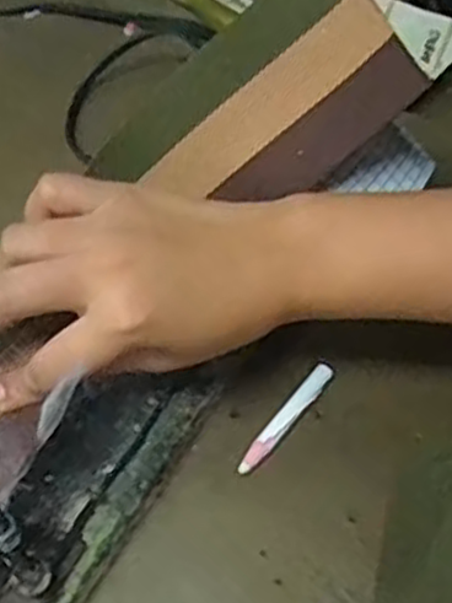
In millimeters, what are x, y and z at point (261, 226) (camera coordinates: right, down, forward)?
(14, -30, 344)

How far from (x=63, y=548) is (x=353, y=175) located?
205 millimetres

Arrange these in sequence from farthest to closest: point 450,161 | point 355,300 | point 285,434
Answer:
point 450,161 > point 285,434 > point 355,300

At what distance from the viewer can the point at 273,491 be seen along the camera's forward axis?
402 millimetres

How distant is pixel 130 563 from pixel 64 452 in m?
0.06

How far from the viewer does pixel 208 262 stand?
334 millimetres

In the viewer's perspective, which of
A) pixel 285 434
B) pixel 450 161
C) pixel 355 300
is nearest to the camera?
pixel 355 300

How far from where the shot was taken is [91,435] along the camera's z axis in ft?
1.30

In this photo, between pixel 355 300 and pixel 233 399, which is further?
pixel 233 399

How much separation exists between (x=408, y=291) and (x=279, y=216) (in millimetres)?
57

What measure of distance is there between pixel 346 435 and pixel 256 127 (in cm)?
15.3

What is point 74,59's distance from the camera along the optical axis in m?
0.60

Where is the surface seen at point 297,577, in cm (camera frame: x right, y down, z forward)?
(3.0, 11.7, 38.0)

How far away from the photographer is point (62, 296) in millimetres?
320

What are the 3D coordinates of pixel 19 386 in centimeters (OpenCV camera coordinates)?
(-8.6, 3.5, 35.2)

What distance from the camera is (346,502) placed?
1.307 ft

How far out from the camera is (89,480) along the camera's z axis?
1.260 feet

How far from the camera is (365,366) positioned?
43.5cm

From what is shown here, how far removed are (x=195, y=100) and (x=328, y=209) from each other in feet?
0.61

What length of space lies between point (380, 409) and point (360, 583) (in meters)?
0.08

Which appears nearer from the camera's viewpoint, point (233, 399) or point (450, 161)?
point (233, 399)

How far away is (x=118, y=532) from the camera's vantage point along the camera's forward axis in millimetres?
374
